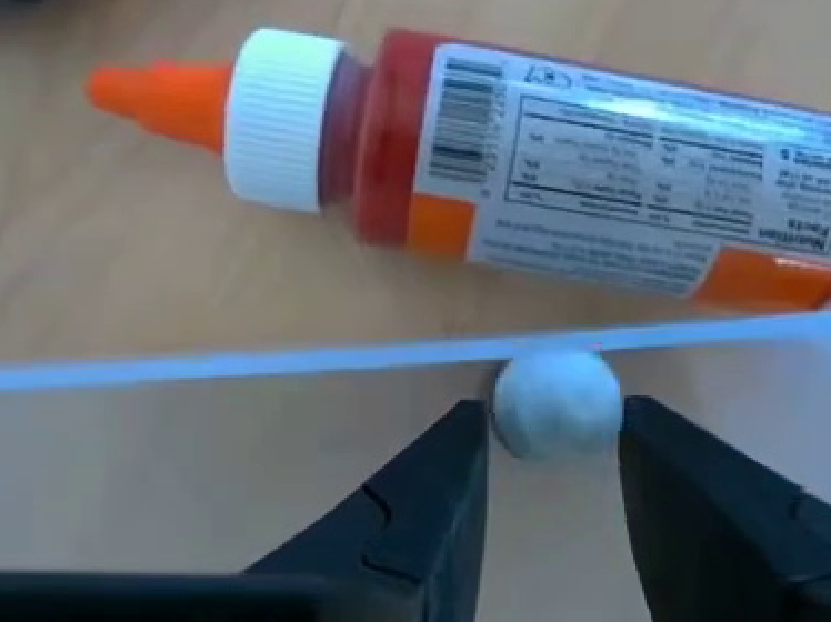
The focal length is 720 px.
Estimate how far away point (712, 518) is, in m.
0.071
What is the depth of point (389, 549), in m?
0.062
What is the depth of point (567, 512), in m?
0.140
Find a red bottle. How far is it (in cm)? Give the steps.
Location: (516, 161)
Opposite edges: (459, 258), (500, 50)
Size in the image = √((500 − 459)² + (258 − 50)²) = 212 px
Real size ≈ 3.1 cm
Distance from the camera = focal length × real size ÷ size in the image = 720 × 3.1 ÷ 212 = 10.5 cm
